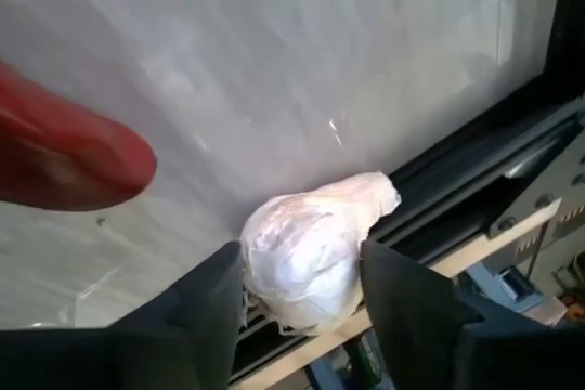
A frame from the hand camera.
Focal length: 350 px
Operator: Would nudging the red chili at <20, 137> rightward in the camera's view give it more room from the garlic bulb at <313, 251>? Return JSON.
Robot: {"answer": "no"}
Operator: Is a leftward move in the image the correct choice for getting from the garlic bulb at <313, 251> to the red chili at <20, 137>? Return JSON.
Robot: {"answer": "yes"}
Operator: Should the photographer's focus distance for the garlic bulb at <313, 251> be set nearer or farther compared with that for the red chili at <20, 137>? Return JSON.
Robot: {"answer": "farther"}
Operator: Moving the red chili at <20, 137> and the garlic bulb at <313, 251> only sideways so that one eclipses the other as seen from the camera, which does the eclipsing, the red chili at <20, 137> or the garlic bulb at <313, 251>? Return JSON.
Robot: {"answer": "the red chili"}
